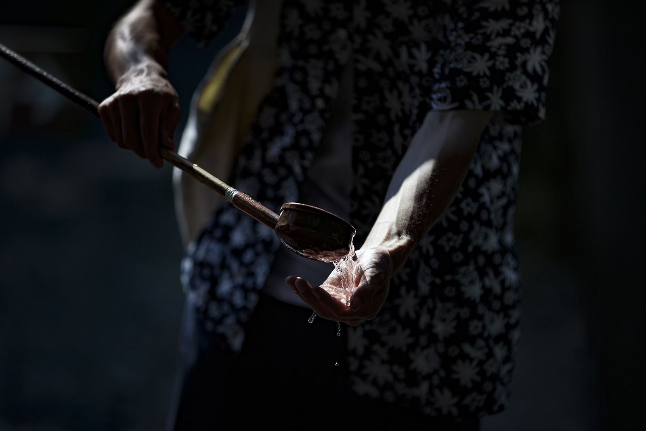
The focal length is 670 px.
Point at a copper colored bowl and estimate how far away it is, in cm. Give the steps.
Pixel: (314, 232)
Opposite edges: (278, 218), (349, 245)
Span in pixels = sqrt((349 - 278)^2 + (245 - 218)^2) = 76 px
Physical span ≈ 9.5 cm
Distance from the camera = focal length * physical span / span in pixels = 670 * 9.5 / 76 = 83.8 cm
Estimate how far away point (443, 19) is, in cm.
107.1
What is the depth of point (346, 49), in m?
1.11
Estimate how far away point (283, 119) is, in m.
1.15
